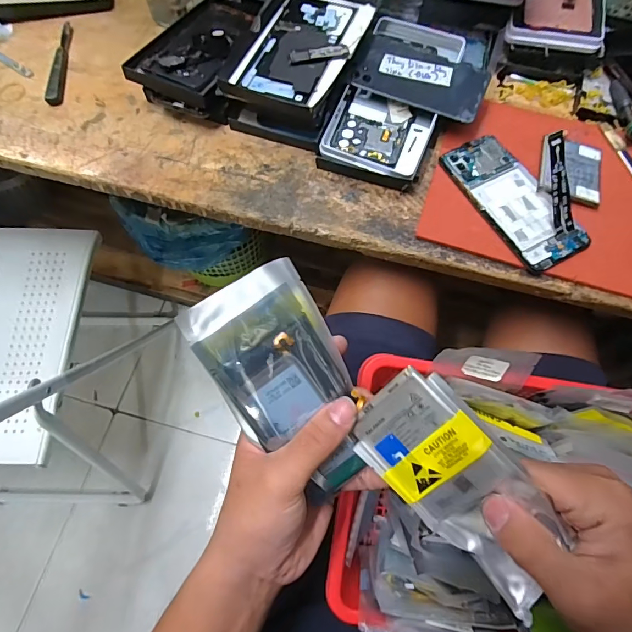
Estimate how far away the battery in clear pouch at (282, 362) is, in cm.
26.8
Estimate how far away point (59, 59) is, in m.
0.48
